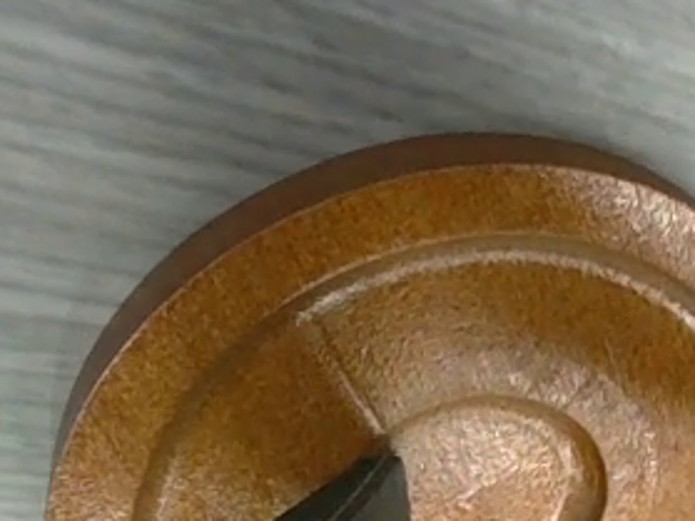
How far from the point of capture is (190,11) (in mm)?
126

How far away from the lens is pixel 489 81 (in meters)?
0.134

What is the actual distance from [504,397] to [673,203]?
0.034m

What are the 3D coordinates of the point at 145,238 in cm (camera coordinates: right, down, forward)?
(-2.3, -0.2, 13.6)

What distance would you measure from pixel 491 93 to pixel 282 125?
0.025 meters

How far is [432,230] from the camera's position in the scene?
0.130 metres

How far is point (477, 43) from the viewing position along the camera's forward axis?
0.431ft

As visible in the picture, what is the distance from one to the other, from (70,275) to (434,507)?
0.178 feet

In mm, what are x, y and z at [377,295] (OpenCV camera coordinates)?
(4, 4, 132)

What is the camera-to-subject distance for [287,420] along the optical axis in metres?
0.137

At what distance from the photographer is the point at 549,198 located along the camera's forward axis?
130mm

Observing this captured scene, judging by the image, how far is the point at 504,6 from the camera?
130 mm

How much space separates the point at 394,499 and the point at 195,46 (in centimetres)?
6.0

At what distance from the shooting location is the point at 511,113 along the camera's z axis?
13.5 centimetres

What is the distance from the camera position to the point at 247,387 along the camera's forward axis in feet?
0.442

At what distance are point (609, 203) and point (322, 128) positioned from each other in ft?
0.116

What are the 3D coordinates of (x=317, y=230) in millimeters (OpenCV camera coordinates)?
(-3, -3, 128)
